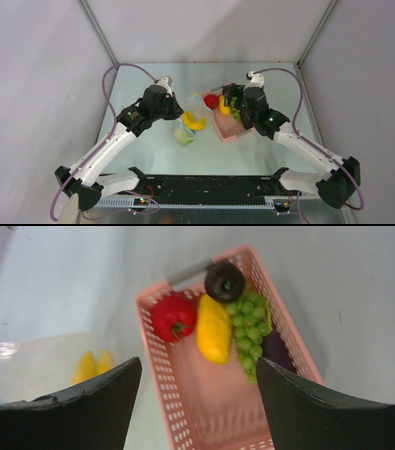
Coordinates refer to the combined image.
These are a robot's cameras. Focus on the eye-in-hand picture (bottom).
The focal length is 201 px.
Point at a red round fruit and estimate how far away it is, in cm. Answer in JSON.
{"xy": [174, 317], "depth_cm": 32.5}
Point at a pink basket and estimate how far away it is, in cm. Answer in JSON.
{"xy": [219, 408], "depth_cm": 33.4}
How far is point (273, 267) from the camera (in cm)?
37.4
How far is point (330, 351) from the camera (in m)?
0.316
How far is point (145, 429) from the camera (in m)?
0.361
